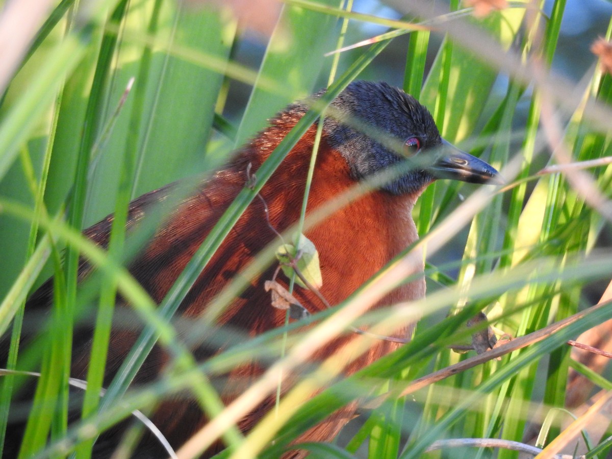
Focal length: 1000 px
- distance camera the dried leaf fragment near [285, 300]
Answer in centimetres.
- 23.3 cm.
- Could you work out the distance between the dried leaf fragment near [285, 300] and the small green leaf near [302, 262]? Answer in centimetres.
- Roughly 1.2 cm in a straight line.
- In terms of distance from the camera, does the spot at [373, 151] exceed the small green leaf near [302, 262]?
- Yep.
